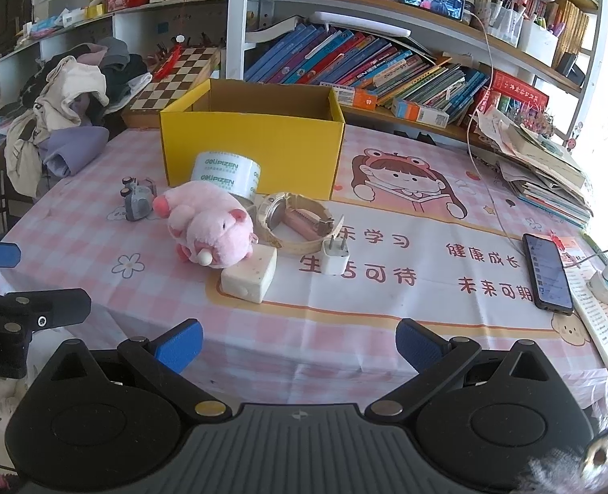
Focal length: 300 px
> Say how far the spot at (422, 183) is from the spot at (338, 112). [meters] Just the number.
0.217
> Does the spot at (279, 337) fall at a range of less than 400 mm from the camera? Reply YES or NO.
YES.
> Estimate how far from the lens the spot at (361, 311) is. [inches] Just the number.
11.5
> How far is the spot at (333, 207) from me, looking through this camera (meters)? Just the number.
0.417
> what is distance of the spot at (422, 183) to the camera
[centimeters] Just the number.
50.9
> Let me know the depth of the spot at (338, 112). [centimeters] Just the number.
39.1
